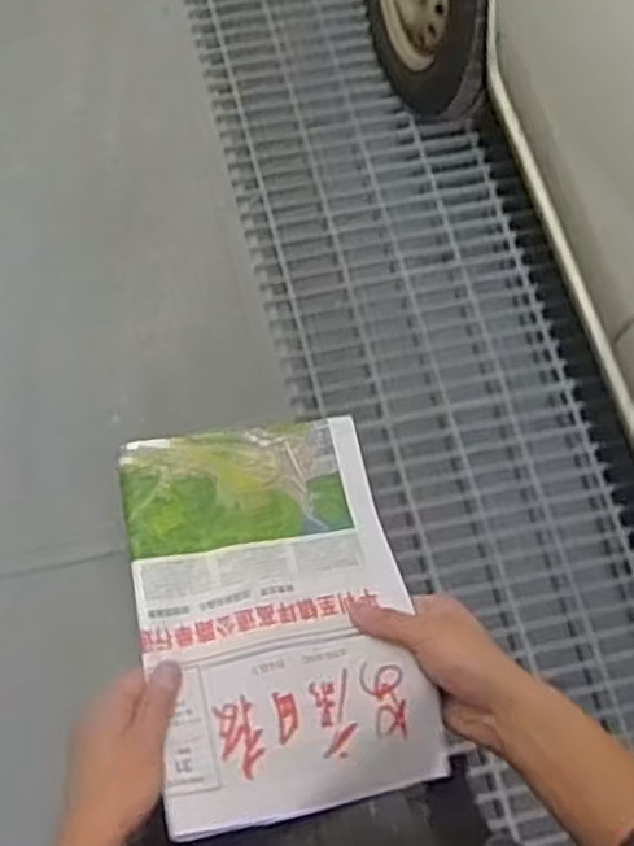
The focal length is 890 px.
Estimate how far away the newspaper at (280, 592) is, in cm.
62.9
